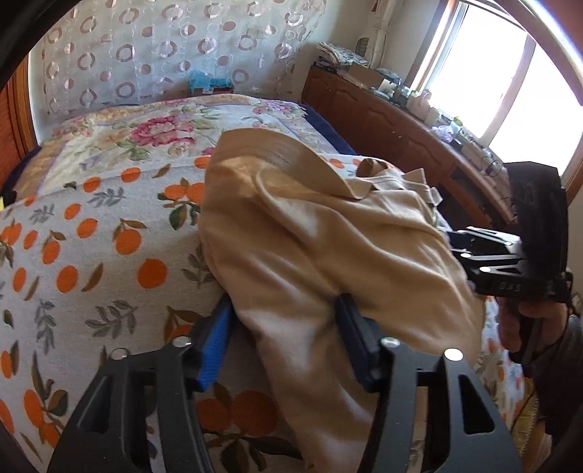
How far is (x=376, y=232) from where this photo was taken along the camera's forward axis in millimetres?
120

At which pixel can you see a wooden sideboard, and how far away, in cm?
[394,124], 109.6 cm

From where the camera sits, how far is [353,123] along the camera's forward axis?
1.343 metres

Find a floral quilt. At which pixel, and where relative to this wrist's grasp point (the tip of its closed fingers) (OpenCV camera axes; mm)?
[153, 127], offset (-497, -474, 522)

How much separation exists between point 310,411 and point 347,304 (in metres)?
0.053

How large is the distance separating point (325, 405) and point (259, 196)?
0.341 ft

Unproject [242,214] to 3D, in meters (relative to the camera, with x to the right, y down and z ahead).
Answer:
(-0.022, -0.016, 0.112)

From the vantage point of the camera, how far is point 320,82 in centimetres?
146.1

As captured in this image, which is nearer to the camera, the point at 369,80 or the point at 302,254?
the point at 302,254

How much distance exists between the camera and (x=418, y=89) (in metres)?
1.191

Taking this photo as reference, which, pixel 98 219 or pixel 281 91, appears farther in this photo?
pixel 281 91

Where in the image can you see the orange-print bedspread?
[91, 262]

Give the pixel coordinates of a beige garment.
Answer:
[321,255]

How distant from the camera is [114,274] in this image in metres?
0.104

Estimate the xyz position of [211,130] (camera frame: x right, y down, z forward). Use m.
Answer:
(-0.269, -0.412, 0.706)

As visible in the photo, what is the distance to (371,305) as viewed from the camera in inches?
4.05

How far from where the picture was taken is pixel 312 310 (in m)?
0.102

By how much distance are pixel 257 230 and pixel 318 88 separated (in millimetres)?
1907

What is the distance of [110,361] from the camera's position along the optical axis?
56mm

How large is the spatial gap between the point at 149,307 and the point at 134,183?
0.107 metres

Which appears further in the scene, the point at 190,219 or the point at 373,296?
the point at 190,219
